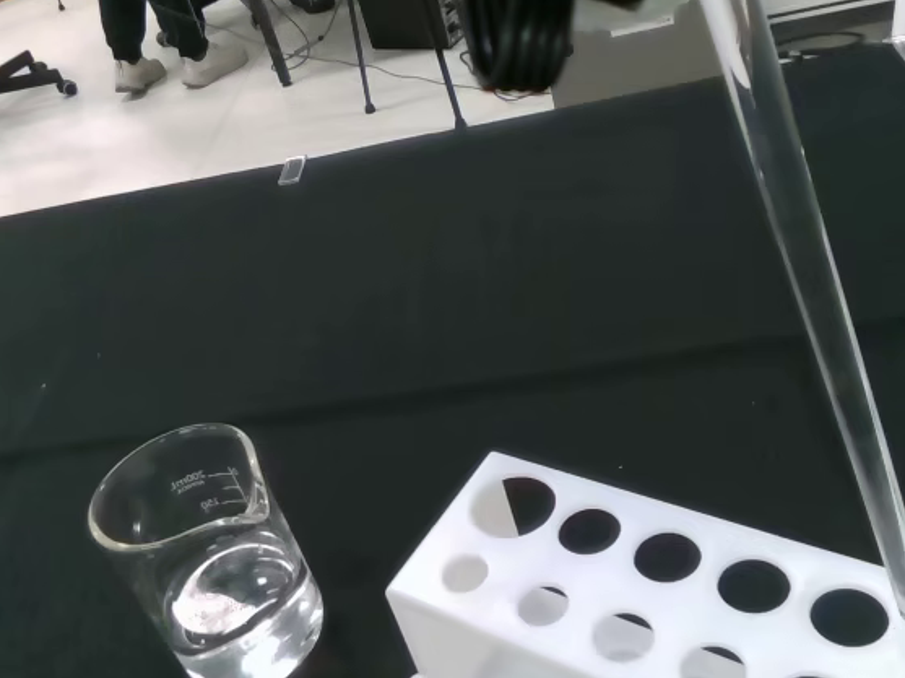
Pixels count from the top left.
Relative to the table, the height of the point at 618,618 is 83 mm.
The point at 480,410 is 0 mm above the table.
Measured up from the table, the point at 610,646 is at 83 mm.
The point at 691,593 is 87 mm above the table.
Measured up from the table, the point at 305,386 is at 0 mm.
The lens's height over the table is 351 mm.
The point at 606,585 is 87 mm above the table.
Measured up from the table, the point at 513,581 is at 87 mm.
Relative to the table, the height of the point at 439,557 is 86 mm.
